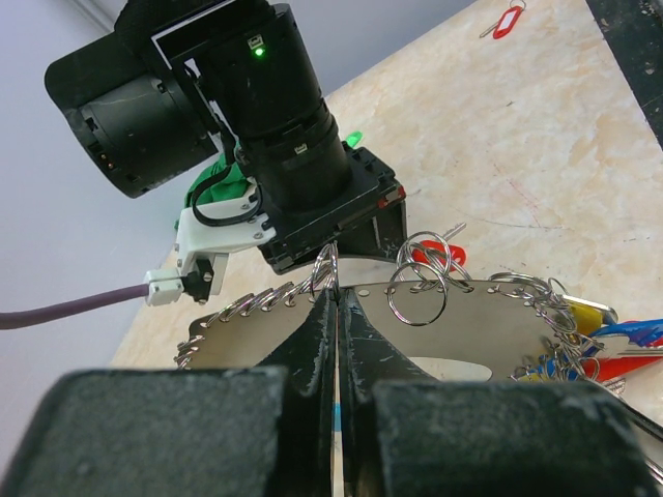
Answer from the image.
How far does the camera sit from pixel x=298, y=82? Looking through the camera, pixel x=298, y=82 is about 20.3cm away.
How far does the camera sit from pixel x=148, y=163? Looking through the camera, pixel x=148, y=163 is about 19.4cm away.
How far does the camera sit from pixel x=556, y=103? Looking through the camera, pixel x=556, y=103 is about 34.2cm away.
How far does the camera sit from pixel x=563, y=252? Looking through the camera, pixel x=563, y=252 is about 25.7cm away.
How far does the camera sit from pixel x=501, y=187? Looking through the camera, pixel x=501, y=187 is about 32.3cm away.
